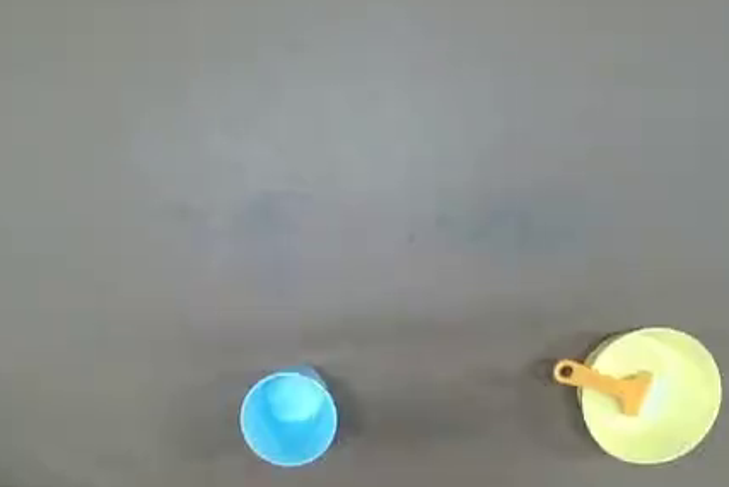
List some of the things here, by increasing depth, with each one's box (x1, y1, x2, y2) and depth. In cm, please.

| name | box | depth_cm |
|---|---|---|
| yellow bowl | [579, 328, 722, 465] | 58.3 |
| blue cup | [241, 366, 338, 466] | 59.7 |

